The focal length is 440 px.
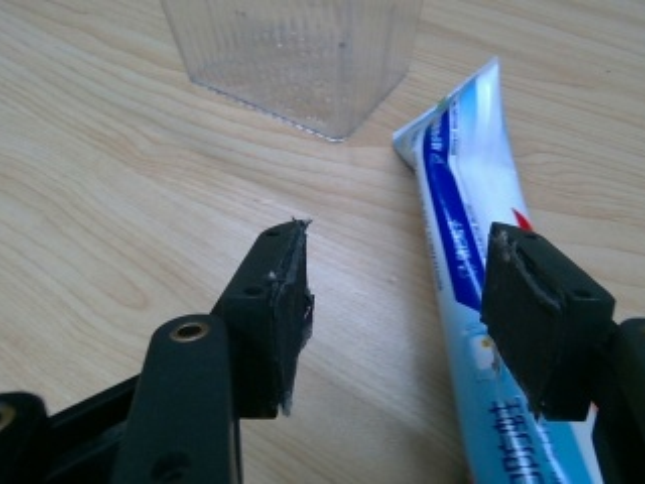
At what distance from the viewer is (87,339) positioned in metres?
0.159

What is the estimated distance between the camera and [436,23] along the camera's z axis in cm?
27.9

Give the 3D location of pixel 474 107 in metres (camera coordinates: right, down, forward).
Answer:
(0.060, -0.052, 0.166)

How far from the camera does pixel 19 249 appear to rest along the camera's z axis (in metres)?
0.183

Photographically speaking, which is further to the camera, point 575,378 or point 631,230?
point 631,230

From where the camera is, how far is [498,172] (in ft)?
0.542

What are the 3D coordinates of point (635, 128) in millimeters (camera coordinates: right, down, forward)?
(166, -60, 217)

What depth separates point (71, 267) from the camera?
177 millimetres

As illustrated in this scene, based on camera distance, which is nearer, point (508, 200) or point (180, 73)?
point (508, 200)

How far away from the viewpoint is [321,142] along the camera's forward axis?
0.214 m

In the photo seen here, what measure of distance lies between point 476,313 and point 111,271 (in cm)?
13.6

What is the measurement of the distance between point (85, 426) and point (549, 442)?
0.317 ft

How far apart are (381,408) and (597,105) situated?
0.204m

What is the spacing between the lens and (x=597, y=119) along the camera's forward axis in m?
0.221

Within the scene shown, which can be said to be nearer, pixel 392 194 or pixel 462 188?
pixel 462 188

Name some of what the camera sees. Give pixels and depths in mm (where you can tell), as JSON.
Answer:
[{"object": "clear plastic box", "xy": [297, 61]}, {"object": "toothpaste tube", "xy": [462, 243], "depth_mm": 133}]

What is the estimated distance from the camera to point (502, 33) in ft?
0.891

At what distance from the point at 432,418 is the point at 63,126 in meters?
0.216
